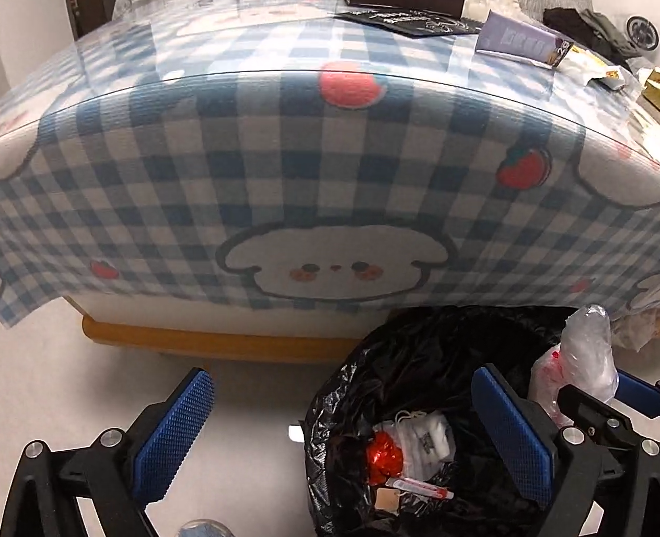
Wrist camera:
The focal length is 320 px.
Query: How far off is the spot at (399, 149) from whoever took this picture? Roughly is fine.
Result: 0.11 meters.
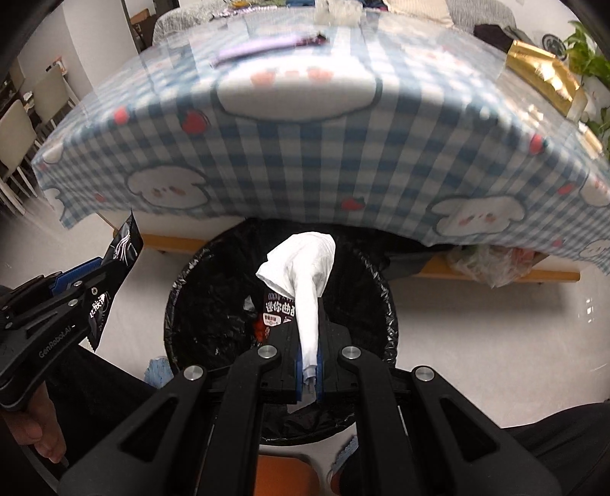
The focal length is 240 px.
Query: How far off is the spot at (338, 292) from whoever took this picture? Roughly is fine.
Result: 0.36 meters.
